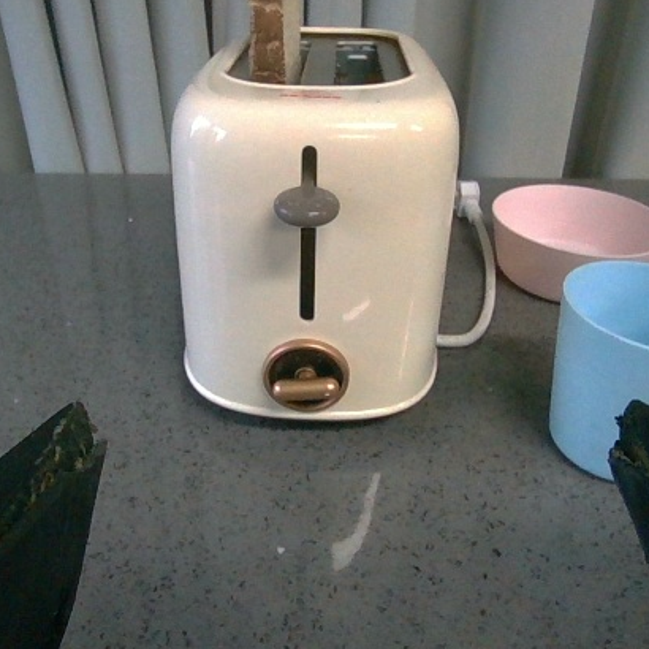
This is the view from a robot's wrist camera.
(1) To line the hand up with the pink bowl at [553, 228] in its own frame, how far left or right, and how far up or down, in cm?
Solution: It's 19.8 centimetres to the right and 14.2 centimetres down in the gripper's frame.
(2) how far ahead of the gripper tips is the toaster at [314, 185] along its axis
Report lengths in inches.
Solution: Roughly 5.9 inches.
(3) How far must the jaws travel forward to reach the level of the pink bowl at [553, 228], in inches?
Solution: The pink bowl at [553, 228] is 14.3 inches ahead.
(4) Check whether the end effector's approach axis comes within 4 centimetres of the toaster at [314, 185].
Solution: Yes.
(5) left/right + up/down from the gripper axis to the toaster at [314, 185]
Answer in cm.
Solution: To line the gripper up with the toaster at [314, 185] in its own frame, it should move 0.2 centimetres to the right and 2.1 centimetres down.
